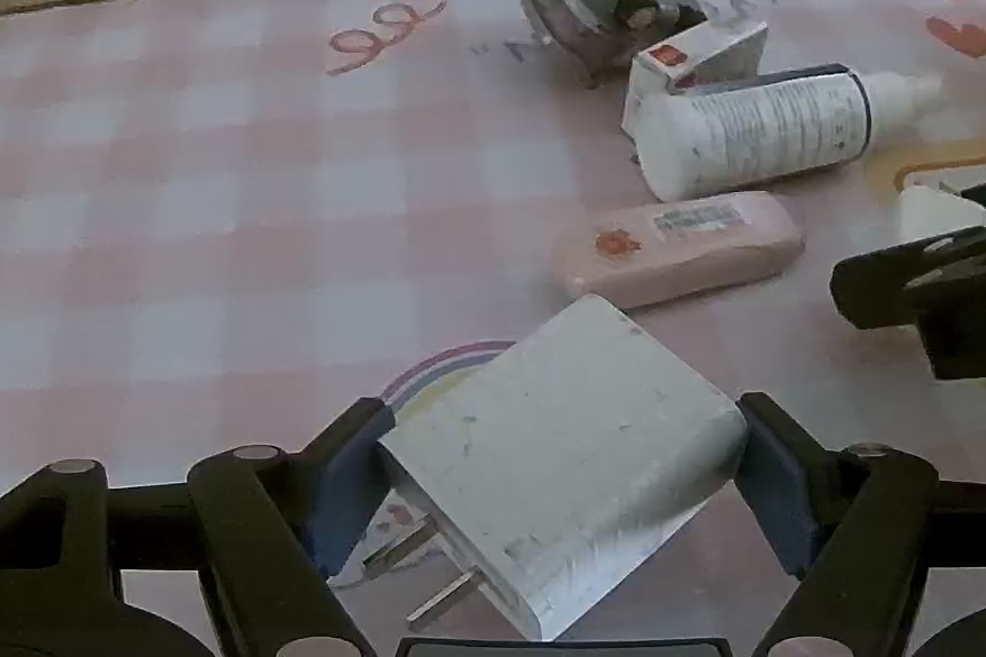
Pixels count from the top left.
**Question:** 6.1 centimeters wide hole, the white bottle at column 717, row 137 pass or not
(Y/N)
**Answer:** Y.

**Question:** Hey, which is nearer the camera, the white bottle at column 717, row 137 or the white charger block at column 579, row 446?
**Answer:** The white charger block.

